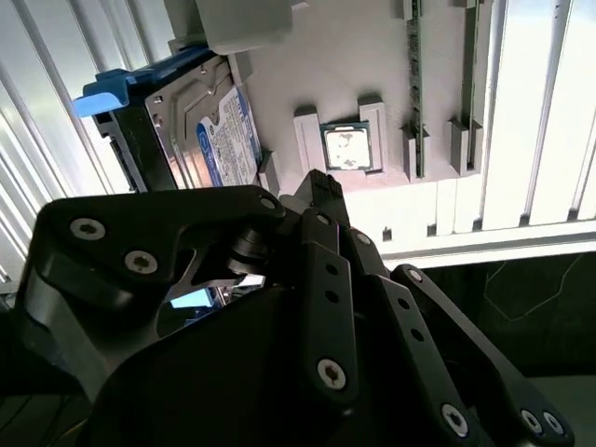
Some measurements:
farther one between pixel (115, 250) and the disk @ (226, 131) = the disk @ (226, 131)
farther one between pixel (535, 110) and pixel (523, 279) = pixel (523, 279)
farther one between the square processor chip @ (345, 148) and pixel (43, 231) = the square processor chip @ (345, 148)
